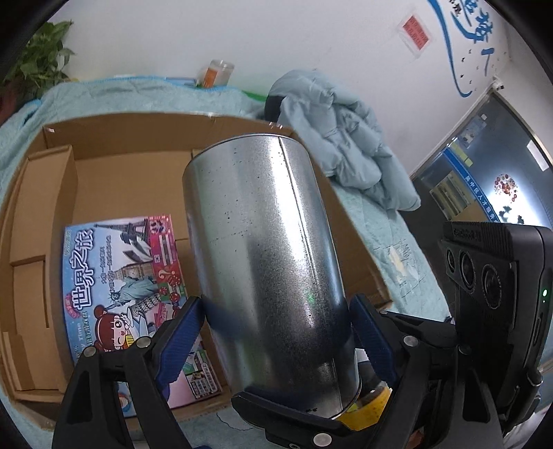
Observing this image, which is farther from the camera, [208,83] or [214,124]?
[208,83]

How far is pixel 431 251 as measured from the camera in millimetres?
2023

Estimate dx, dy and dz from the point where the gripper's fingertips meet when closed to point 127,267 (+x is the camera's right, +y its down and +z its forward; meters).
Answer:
(-0.136, -0.009, 0.028)

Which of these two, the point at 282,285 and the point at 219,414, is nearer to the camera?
the point at 282,285

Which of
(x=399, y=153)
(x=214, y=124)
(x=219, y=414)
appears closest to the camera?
(x=219, y=414)

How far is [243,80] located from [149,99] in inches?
15.53

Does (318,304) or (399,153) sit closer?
(318,304)

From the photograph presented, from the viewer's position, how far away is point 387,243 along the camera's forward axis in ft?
1.52

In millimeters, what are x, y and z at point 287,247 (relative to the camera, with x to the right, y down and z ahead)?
(5, 4, 93)

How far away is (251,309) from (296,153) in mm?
83

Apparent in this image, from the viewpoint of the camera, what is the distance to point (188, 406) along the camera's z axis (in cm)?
12.3

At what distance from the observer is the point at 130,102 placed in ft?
1.13

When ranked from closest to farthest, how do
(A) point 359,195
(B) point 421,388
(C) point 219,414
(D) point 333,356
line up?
(B) point 421,388 < (D) point 333,356 < (C) point 219,414 < (A) point 359,195

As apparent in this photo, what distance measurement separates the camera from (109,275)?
0.14m

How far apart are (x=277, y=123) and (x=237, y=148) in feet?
1.27

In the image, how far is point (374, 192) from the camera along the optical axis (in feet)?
1.65

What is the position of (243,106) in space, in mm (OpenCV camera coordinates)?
(-97, -387, 531)

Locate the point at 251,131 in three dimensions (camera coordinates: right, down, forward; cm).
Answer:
(-4.1, -17.7, 31.6)

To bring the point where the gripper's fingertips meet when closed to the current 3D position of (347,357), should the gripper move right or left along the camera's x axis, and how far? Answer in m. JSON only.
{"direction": "right", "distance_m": 0.036}

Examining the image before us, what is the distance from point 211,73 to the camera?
0.49m

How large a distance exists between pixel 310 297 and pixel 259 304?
0.02 m

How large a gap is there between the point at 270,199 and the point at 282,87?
19.37 inches

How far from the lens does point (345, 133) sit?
42.0 centimetres

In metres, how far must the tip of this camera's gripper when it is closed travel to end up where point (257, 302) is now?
0.04

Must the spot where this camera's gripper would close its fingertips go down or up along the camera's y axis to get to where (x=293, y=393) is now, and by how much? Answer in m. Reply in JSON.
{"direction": "down", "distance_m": 0.037}

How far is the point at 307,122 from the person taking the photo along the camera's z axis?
39.6 cm

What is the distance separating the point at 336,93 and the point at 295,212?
41.6 centimetres
